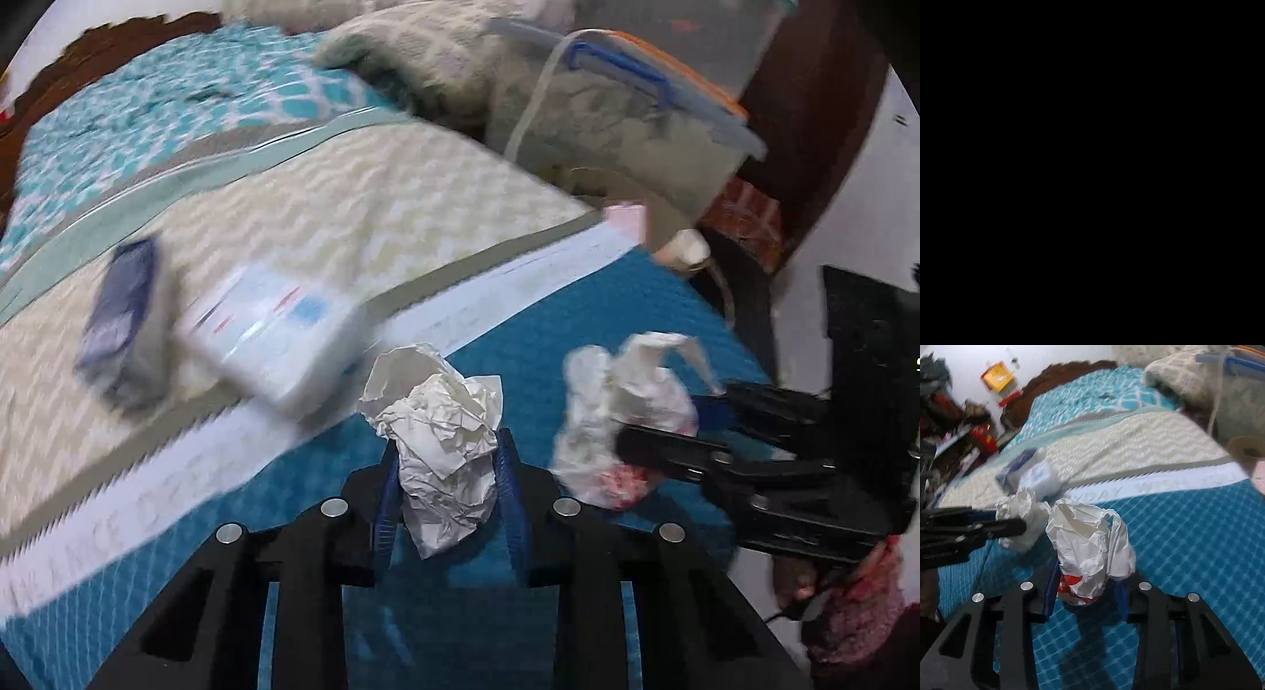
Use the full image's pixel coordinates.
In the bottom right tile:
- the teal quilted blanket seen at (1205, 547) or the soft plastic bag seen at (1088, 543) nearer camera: the soft plastic bag
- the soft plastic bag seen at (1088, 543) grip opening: 4.3 cm
